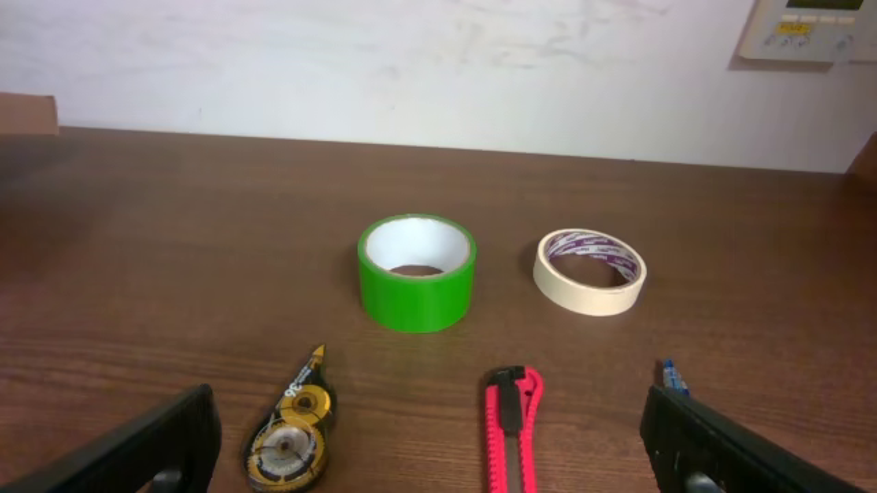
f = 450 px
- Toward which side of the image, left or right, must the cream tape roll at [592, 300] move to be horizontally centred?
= left
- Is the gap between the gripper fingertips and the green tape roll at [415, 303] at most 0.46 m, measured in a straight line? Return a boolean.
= True
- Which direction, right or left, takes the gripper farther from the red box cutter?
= left
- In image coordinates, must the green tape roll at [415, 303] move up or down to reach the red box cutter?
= down
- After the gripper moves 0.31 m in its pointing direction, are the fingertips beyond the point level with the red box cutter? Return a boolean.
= True
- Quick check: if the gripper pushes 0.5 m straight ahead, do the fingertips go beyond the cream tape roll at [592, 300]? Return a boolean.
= True
